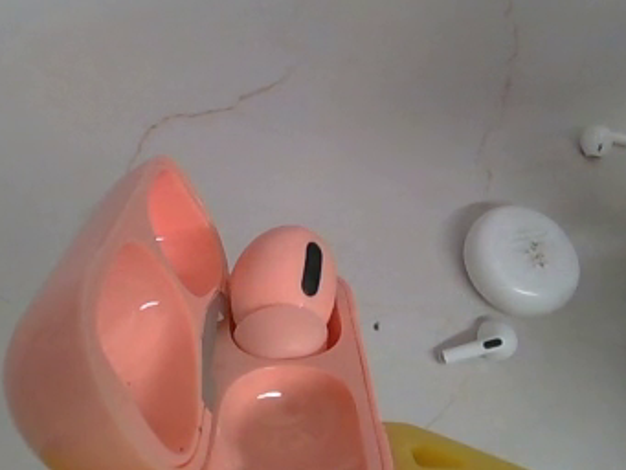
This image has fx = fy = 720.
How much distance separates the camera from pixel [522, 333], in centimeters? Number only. 30.7
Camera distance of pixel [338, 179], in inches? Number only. 12.6
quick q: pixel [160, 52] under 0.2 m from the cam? no
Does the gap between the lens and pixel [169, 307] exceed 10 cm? no
